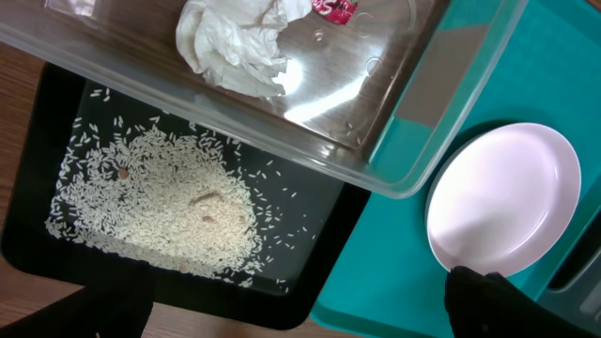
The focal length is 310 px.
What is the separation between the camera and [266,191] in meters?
0.302

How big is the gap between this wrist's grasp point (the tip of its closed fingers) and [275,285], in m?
0.261

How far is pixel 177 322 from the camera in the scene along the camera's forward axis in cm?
33.3

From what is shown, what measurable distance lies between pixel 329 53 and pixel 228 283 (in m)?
0.254

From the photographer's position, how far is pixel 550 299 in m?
0.381

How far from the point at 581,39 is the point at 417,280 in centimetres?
31.5

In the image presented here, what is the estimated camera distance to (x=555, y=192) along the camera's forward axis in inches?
13.88

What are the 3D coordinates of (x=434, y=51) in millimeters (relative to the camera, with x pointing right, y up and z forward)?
(117, 105, 267)

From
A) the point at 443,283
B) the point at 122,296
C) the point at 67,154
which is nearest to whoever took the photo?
the point at 122,296

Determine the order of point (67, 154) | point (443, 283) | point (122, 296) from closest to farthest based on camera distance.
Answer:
point (122, 296), point (67, 154), point (443, 283)

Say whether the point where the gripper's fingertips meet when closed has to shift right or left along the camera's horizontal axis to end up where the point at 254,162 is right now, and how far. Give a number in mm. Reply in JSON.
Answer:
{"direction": "left", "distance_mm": 44}

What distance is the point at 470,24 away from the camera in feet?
0.744

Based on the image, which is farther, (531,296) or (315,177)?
(531,296)

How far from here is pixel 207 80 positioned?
0.247 meters

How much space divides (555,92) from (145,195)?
1.438ft

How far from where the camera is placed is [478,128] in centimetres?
32.3

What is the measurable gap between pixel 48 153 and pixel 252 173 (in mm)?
171

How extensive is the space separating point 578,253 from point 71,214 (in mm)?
562

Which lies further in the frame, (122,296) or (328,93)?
(328,93)

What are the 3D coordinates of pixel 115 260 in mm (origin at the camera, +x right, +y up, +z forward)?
(-182, -88, 294)

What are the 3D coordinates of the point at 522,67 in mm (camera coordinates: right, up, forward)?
(230, 107, 314)

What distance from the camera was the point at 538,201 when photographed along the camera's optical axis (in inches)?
14.07

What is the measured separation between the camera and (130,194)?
0.917 feet

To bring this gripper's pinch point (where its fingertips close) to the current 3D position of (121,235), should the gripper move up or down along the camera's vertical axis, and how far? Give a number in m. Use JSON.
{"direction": "down", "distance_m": 0.028}

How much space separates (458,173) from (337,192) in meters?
0.133

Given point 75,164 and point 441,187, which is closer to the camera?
point 75,164

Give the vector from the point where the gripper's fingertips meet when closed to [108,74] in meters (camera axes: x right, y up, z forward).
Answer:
(-0.107, 0.087, 0.073)
